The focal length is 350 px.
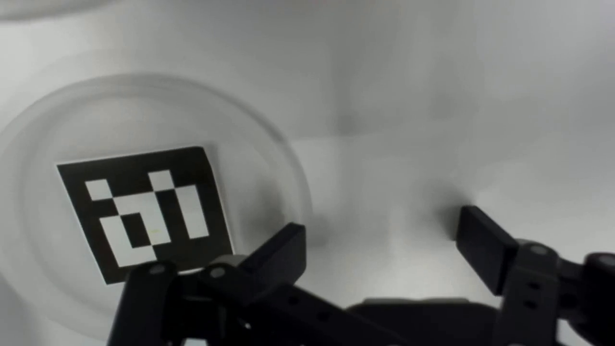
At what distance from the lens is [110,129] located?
13.3 centimetres

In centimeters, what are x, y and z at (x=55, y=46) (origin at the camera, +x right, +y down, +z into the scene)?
(-8.7, -4.4, 12.2)

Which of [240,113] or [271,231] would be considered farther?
[271,231]

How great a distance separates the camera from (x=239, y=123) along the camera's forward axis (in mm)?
137

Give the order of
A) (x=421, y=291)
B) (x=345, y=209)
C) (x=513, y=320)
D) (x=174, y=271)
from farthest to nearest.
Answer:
(x=421, y=291)
(x=345, y=209)
(x=174, y=271)
(x=513, y=320)

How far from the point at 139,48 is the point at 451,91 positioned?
0.12 metres

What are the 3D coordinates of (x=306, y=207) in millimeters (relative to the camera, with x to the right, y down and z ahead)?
(-1, 14, 152)

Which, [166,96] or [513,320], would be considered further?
[166,96]

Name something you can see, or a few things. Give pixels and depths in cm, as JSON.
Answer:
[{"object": "lid", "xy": [149, 216], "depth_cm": 14.8}]

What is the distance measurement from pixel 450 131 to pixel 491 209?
0.145 feet

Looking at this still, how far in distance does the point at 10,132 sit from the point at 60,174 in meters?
0.02

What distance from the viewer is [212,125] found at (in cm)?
13.6

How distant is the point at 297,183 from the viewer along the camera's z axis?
14.8cm

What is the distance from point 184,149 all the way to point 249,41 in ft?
0.16

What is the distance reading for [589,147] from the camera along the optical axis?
0.500ft

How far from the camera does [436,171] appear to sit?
0.15 m

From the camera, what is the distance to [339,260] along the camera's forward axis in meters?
0.16

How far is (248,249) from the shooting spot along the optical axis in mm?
158
